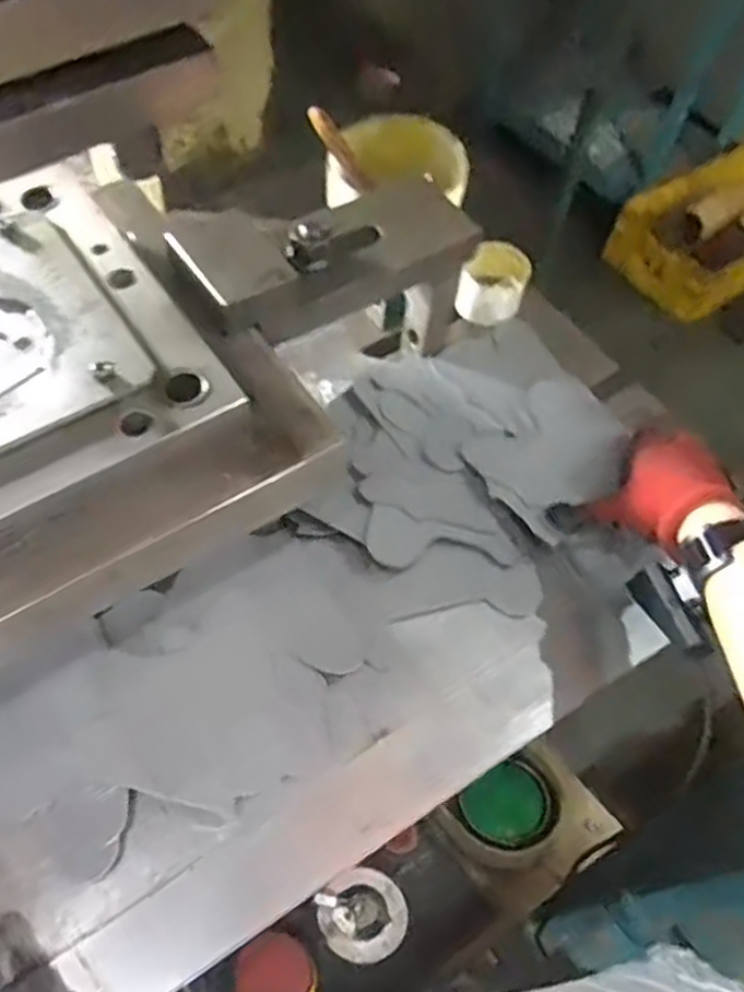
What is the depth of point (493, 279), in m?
0.741
